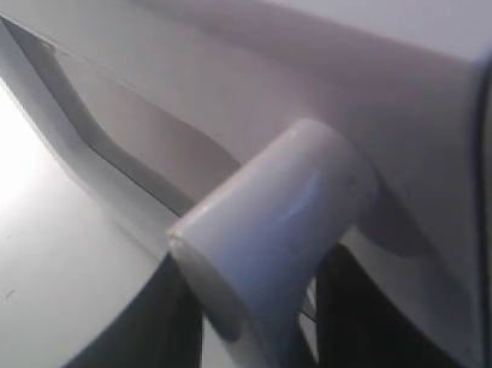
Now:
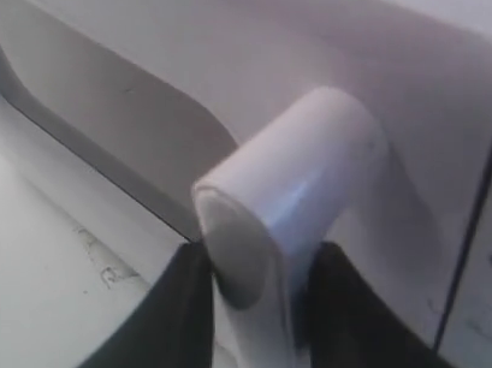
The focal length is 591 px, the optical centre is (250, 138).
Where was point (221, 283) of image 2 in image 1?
moved
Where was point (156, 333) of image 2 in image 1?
on the gripper
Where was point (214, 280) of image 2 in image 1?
moved
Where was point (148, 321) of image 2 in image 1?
on the gripper
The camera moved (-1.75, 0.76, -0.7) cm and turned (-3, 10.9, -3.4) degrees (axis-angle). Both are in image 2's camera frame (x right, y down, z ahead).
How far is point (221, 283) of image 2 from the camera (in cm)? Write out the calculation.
Same point in image 1: it moved, so can't triangulate
Depth by eye ~ 11.6 cm
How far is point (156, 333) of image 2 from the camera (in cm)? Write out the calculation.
Same point in image 1: it moves with the camera, so can't triangulate
Depth by eye ~ 8.4 cm
